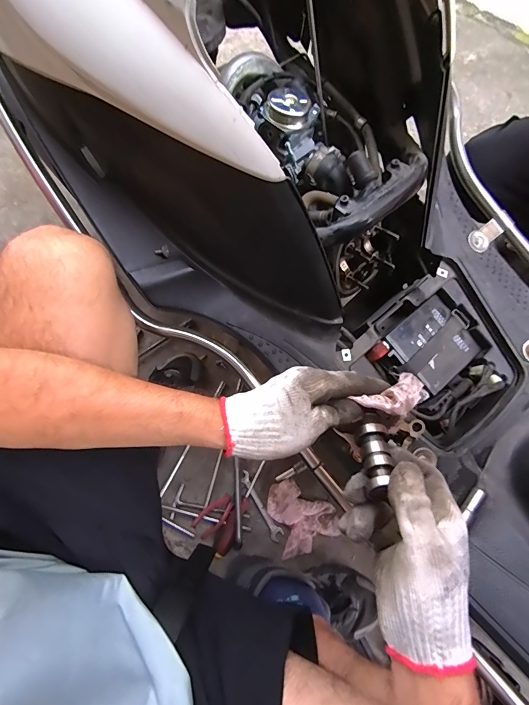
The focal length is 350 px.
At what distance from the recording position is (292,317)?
17.70 inches

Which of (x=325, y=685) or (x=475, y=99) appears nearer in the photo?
(x=325, y=685)

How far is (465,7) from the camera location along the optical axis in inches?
57.37

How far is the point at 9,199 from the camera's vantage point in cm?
103.0

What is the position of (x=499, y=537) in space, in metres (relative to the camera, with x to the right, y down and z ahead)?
(0.288, 0.226, 0.427)

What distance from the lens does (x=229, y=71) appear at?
434mm

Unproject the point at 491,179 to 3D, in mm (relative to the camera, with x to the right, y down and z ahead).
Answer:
(450, -344, 690)

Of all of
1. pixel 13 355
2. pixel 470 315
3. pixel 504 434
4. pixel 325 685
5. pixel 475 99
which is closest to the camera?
pixel 13 355

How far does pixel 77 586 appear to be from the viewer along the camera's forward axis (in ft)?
0.922

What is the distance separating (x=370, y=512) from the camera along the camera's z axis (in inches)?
11.49

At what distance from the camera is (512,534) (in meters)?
0.422

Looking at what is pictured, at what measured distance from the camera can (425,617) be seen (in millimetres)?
228

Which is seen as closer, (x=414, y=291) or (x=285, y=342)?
(x=285, y=342)

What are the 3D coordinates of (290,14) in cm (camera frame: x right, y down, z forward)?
(3.9, -51.0, 52.5)

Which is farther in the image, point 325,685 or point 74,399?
point 325,685

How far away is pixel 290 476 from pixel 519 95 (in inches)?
61.23

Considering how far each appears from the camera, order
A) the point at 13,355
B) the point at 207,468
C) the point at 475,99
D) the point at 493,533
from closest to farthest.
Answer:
the point at 13,355 → the point at 493,533 → the point at 207,468 → the point at 475,99

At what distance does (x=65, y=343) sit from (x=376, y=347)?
39.0 cm

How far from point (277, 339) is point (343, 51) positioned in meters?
0.404

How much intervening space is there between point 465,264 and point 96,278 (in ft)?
1.642

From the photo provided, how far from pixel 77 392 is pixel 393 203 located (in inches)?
14.78

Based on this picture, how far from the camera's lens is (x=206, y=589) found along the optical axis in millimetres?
430

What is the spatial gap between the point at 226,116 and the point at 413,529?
1.117ft
